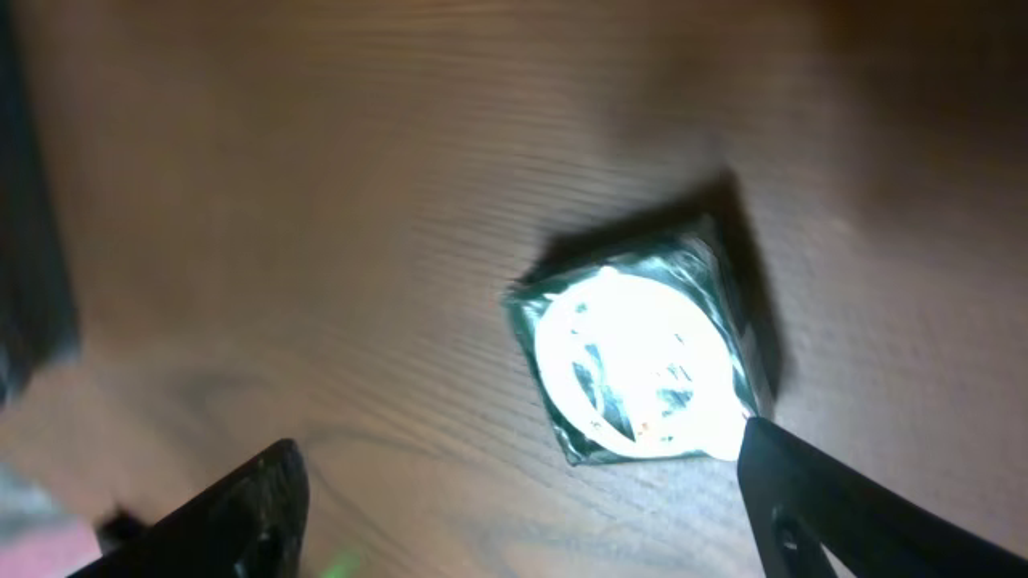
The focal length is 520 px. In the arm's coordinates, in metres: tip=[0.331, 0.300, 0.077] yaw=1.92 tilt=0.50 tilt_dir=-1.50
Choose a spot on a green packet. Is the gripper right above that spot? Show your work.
Green packet: at (633, 331)
Going straight down, the gripper lands at: (609, 358)
Error right in the picture ≈ 0.006 m
Error up in the picture ≈ 0.010 m
Picture right, in the arm's axes = (cos(yaw), sin(yaw)) = (cos(1.92), sin(1.92)) = (-0.342, 0.940)
Picture up, in the arm's axes = (-sin(yaw), cos(yaw)) = (-0.940, -0.342)
Move = error right * picture right + error up * picture up = 0.006 * (-0.342, 0.940) + 0.010 * (-0.940, -0.342) = (-0.011, 0.002) m
New position = tip + move = (0.331, 0.300) + (-0.011, 0.002) = (0.320, 0.302) m
Distance to move = sqrt((-0.011)^2 + 0.002^2) = 0.011 m
Lined up (within 0.02 m)? 0.011 < 0.02, so yes
